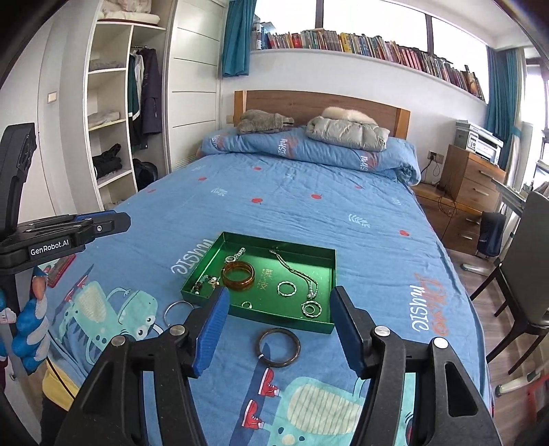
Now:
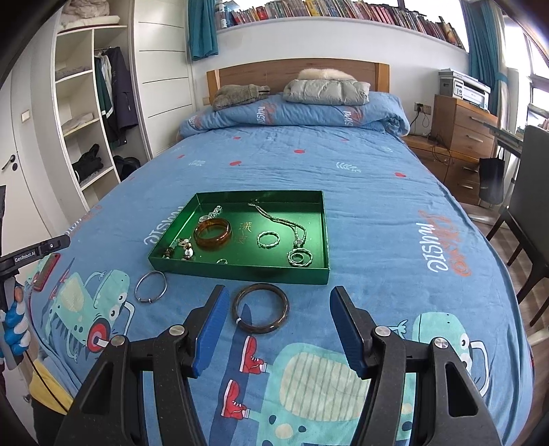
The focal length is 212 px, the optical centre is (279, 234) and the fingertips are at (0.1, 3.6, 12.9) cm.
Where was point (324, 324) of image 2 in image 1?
[325, 364]
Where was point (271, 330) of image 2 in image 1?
[285, 365]
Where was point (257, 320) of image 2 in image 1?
[275, 357]
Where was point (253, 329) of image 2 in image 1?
[271, 364]
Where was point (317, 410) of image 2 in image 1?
[314, 426]
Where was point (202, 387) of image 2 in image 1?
[227, 404]
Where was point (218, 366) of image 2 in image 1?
[241, 389]
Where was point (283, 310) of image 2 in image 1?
[296, 352]
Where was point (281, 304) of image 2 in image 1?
[294, 347]
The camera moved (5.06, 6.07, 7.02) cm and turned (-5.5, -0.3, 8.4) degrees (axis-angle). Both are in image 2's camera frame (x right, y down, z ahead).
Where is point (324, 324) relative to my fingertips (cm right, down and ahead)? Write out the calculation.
In image 1: (325, 364)
Lens distortion: too large to triangulate
Depth by eye ≈ 24.9 cm
Right of the camera ≈ 5.8 cm
Down from the camera ≈ 11.6 cm
From the fingertips = (right, down, depth) − fingertips = (5.8, 11.6, 24.9) − (0.1, 3.6, 12.9) = (5.7, 8.0, 12.0) cm
Between the fingers? no
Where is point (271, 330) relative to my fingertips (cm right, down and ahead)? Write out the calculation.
In image 1: (285, 365)
Lens distortion: too large to triangulate
Depth by eye ≈ 24.5 cm
Right of the camera ≈ -0.9 cm
Down from the camera ≈ 12.0 cm
From the fingertips = (right, down, depth) − fingertips = (-0.9, 12.0, 24.5) − (0.1, 3.6, 12.9) = (-1.0, 8.4, 11.6) cm
Between the fingers? no
